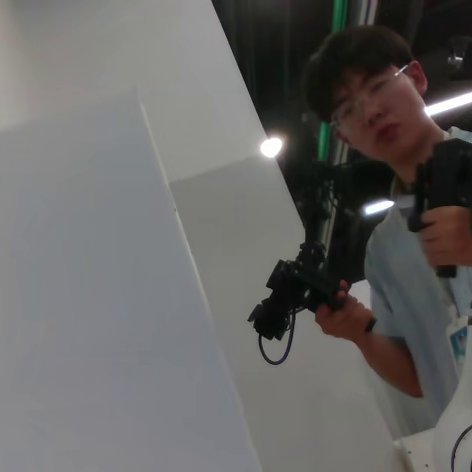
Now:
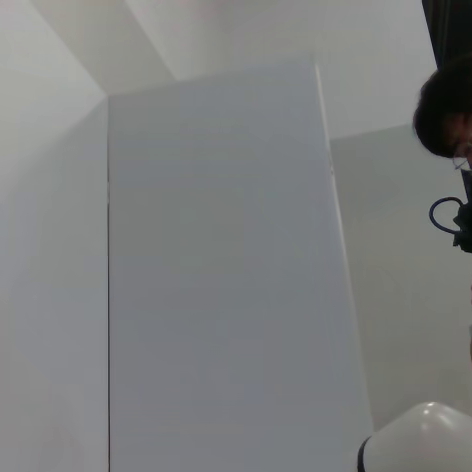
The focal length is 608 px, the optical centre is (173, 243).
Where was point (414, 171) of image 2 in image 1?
[250, 200]
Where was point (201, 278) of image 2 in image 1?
[54, 343]
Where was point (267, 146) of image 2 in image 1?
[104, 188]
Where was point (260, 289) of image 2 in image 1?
[122, 343]
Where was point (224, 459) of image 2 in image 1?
out of view
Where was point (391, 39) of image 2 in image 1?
[207, 79]
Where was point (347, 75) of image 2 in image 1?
[172, 117]
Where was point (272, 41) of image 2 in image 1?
[94, 91]
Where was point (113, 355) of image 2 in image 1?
out of view
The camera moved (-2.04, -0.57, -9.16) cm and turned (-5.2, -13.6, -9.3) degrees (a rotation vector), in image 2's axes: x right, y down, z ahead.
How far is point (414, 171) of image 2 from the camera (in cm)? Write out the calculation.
Match in image 1: (250, 200)
Lens distortion: small
With the camera's turn undone = (250, 200) rotated by (5.2, 13.6, 9.3) degrees = (416, 166)
Disparity in y = 166 - 171 = -5 px, too small to triangulate
Estimated depth ≈ 200.7 cm
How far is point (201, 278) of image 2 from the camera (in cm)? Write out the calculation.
Match in image 1: (54, 343)
Lens distortion: small
With the camera's turn undone = (54, 343) rotated by (5.2, 13.6, 9.3) degrees = (190, 277)
Disparity in x = 190 - 201 = -11 px
Pixels from centre = 190 - 173 = 17 px
Depth = (focal length × move right - pixels from centre × move ahead) / disparity = (608 × (-2.04) - 17 × (-9.16)) / (-11) = (-1240.32 - (-155.72)) / (-11) = -1084.6 / (-11) = 98.6 cm
